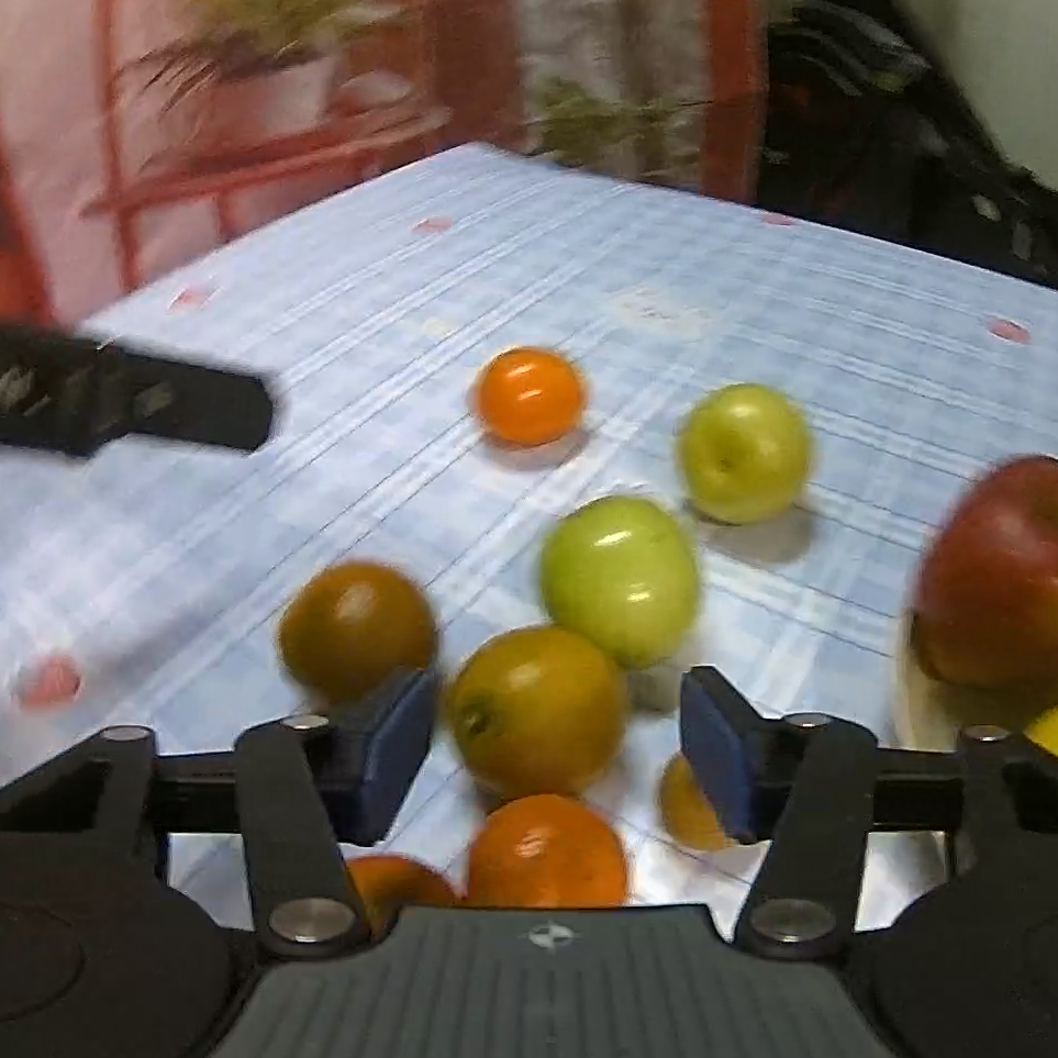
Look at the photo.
In this picture, how far from the camera is the greenish orange at (534, 706) in cm? Number only. Answer: 17.3
teleop here, will the greenish orange at (534, 706) fit between the pads at 7.8cm open? (Y/N) Answer: Y
